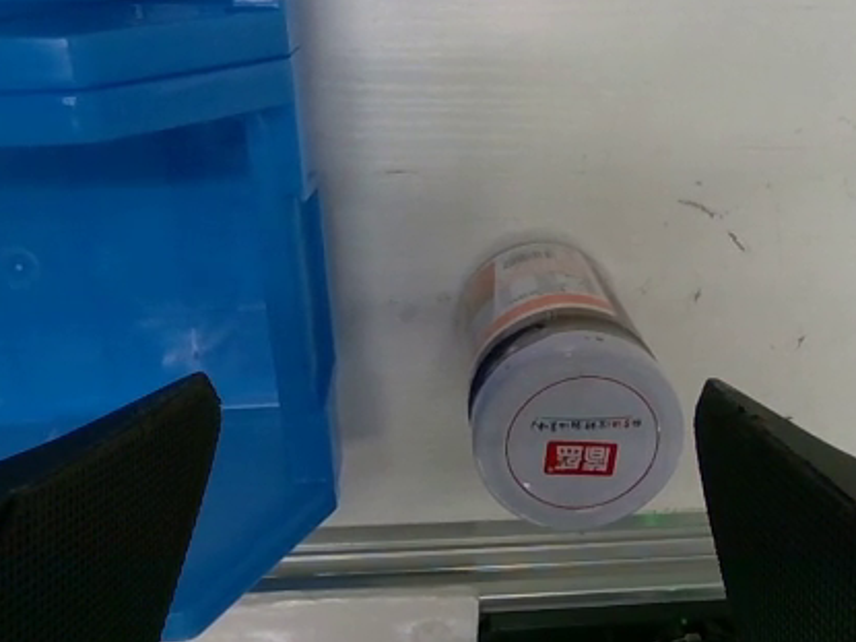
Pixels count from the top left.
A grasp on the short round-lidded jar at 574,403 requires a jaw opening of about 6 cm.
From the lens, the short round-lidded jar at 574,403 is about 23 cm away.
